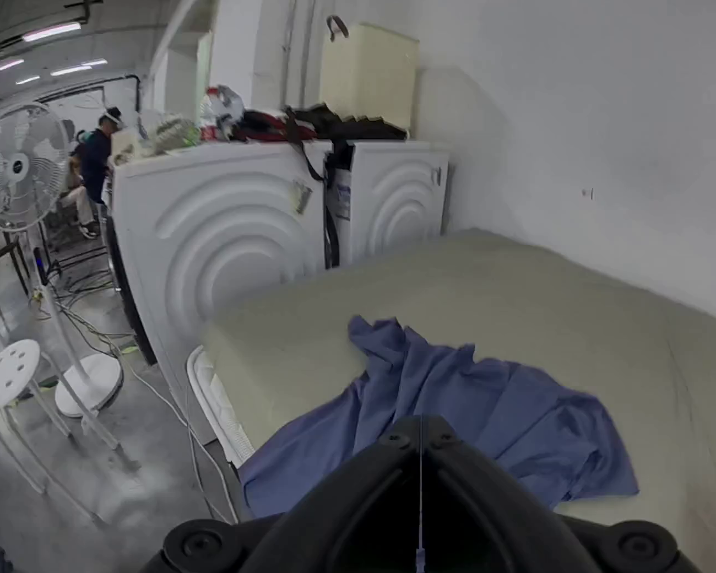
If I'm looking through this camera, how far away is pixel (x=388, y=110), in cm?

roughly 122.7 centimeters

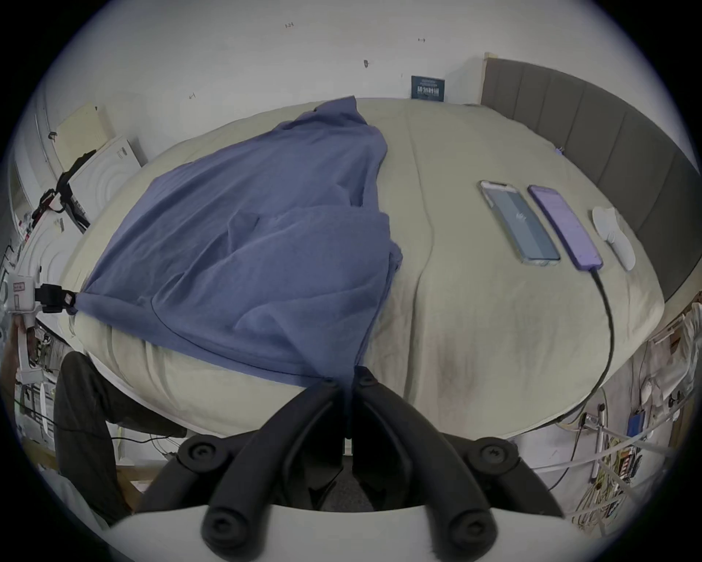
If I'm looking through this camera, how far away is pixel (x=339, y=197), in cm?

roughly 21.3 centimeters

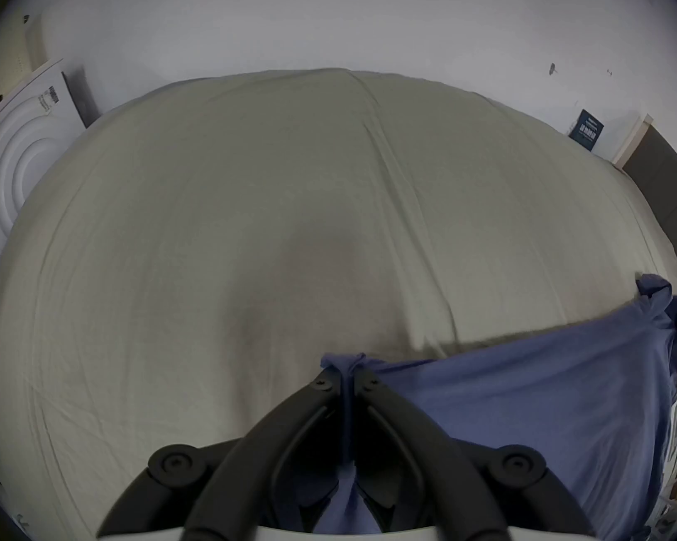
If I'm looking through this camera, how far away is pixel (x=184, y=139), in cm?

roughly 24.0 centimeters

